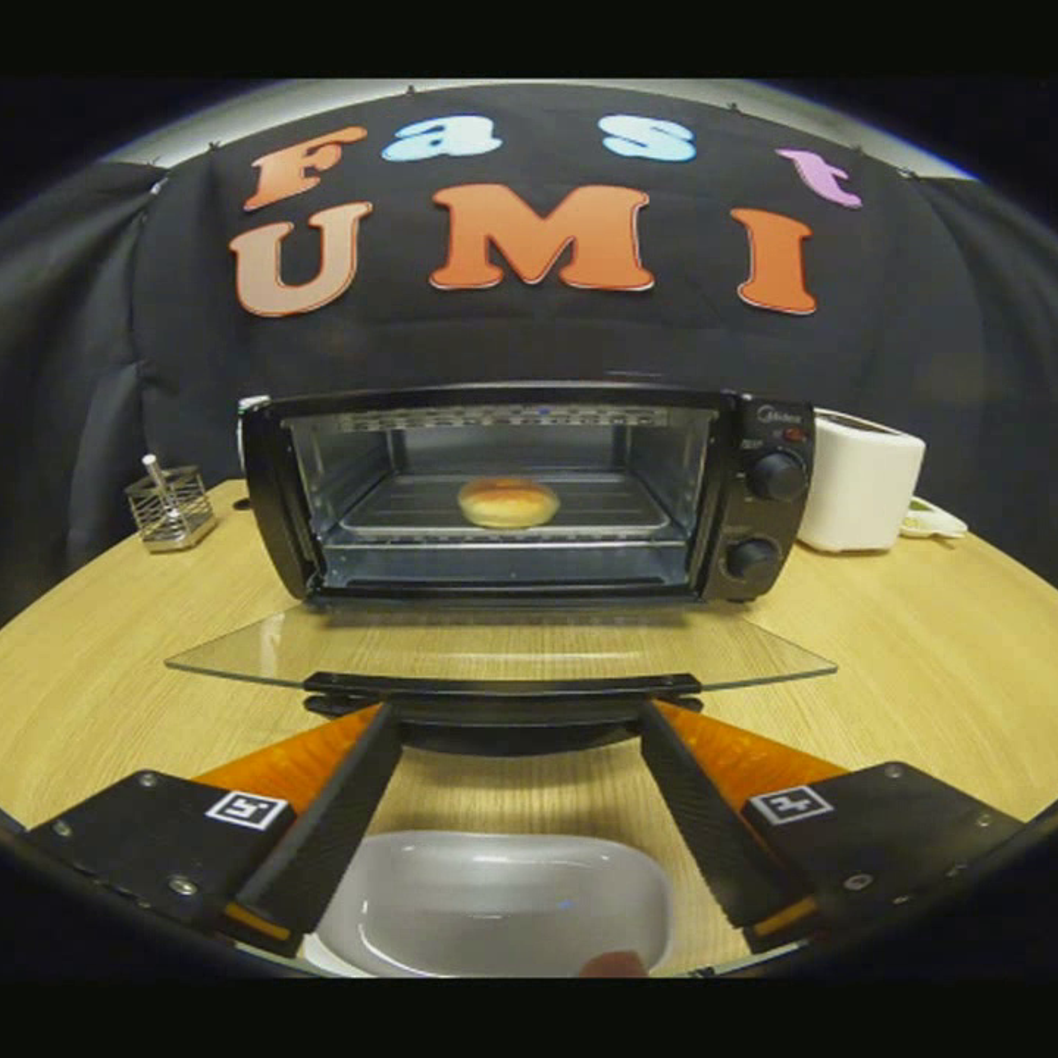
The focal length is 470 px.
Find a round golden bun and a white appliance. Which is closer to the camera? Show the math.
Round golden bun: at (509, 504), depth ~ 32.3 cm
White appliance: at (863, 482), depth ~ 36.5 cm
Depths: 32.3 < 36.5
Closer to the camera: round golden bun
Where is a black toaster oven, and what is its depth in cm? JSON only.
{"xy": [766, 431], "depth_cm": 24.2}
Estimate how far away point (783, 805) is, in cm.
6.6
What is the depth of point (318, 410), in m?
0.257
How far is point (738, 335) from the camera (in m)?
0.738
